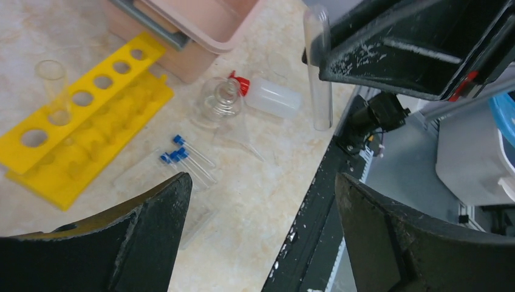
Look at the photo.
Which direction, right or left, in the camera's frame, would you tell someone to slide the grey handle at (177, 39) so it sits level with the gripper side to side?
right

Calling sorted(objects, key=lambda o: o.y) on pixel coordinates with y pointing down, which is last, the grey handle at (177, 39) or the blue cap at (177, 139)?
the blue cap

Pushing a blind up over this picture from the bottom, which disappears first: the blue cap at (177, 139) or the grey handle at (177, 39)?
the blue cap

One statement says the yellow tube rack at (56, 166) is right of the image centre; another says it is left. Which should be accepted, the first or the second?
the second

